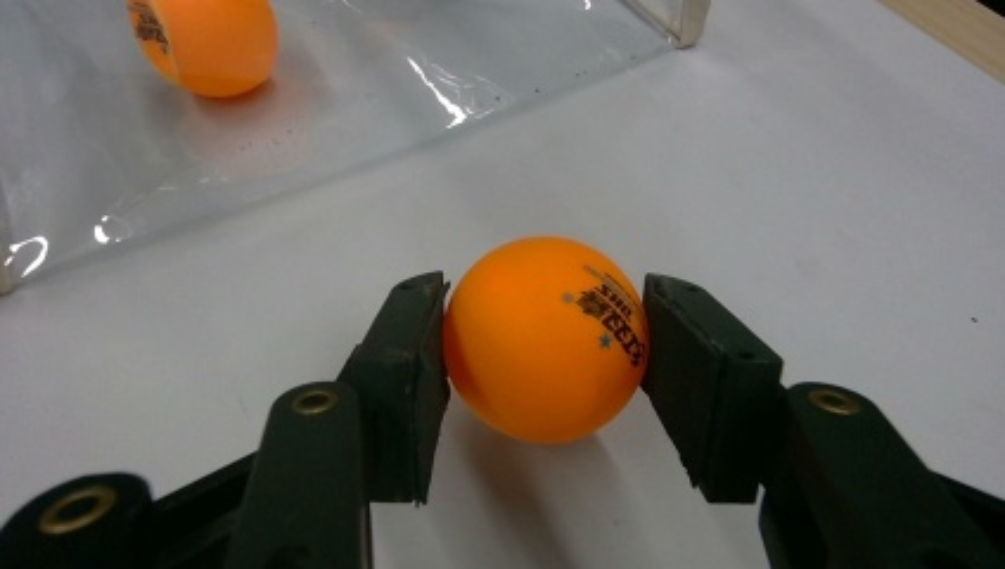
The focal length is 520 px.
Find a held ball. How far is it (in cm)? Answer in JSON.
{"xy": [543, 340], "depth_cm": 7.6}
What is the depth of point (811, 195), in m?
0.168
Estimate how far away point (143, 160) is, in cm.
15.6
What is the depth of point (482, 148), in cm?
16.8
